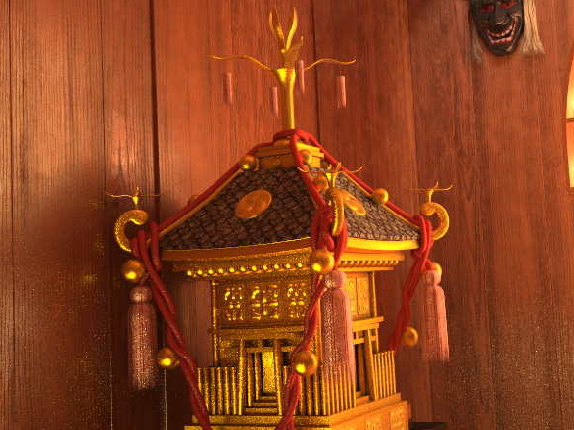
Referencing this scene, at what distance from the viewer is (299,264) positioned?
187 cm

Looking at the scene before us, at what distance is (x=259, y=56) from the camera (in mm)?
2630

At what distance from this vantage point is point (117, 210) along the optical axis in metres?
2.07

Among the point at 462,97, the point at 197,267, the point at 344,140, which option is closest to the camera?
the point at 197,267

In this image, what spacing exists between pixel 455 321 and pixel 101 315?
183 cm

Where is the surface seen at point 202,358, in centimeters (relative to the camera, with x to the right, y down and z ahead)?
(-21, 37, 229)

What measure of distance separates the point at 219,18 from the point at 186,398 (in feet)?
3.42

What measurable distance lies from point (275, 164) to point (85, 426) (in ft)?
2.33

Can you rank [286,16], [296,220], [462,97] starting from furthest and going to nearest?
[462,97], [286,16], [296,220]

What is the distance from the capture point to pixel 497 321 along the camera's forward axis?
3365mm

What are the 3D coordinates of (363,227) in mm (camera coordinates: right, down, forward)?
(172, 29, 1943)

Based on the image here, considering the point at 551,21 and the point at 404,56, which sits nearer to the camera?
the point at 551,21

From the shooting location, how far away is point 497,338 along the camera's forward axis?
3.36 meters

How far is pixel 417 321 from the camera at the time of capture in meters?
3.45

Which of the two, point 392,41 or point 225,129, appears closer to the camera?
point 225,129

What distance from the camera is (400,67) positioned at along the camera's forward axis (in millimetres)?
3516

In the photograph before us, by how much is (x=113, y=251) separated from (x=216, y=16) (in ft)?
2.58

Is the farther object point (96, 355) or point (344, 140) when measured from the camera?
point (344, 140)

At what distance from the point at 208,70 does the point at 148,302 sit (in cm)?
71

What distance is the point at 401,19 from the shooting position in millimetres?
3566

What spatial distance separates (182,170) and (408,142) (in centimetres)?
148

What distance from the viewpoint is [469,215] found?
3.45m

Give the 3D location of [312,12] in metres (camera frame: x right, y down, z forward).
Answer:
(0.09, -0.68, 2.93)
